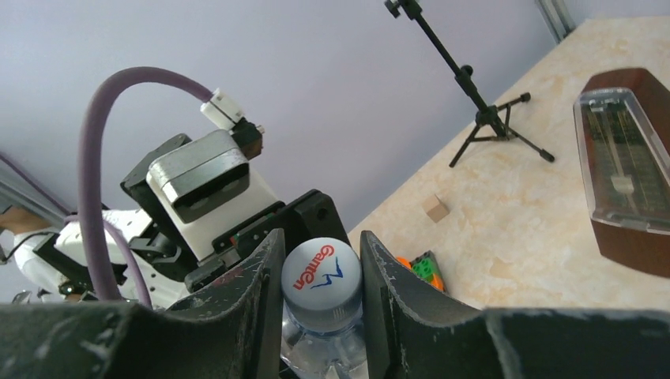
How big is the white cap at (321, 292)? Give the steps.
Actual size ≈ 3.1 cm
Endpoints: (321, 238), (321, 332)
Apparent size = 332 - 238 = 94 px
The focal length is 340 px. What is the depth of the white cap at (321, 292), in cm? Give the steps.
Depth = focal length · actual size / apparent size = 340 · 3.1 / 94 = 11.2 cm
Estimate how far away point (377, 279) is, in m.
0.09
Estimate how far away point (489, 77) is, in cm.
74.6
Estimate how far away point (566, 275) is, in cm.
38.7
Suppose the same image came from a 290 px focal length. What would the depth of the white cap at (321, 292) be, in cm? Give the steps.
Depth = focal length · actual size / apparent size = 290 · 3.1 / 94 = 9.6 cm
